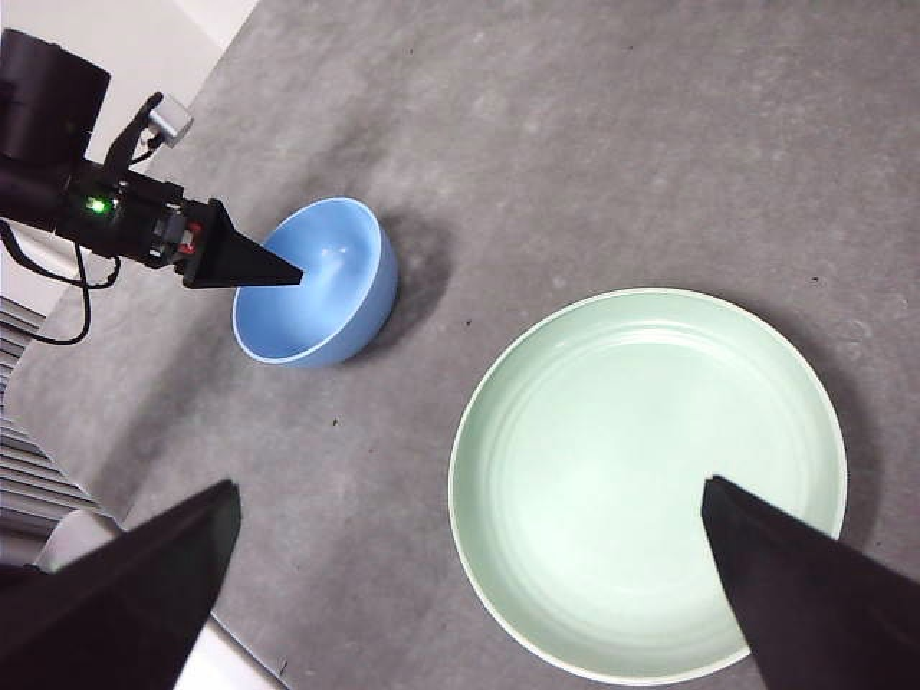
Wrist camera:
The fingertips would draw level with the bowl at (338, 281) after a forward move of 39.7 centimetres.
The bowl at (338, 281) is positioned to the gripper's left.
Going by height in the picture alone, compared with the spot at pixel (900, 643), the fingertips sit higher.
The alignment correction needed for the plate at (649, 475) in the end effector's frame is 9.3 centimetres right and 11.6 centimetres down.
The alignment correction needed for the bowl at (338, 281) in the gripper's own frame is 10.6 centimetres left and 6.9 centimetres down.
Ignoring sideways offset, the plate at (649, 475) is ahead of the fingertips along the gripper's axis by 18.9 centimetres.
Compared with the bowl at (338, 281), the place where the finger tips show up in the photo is lower.
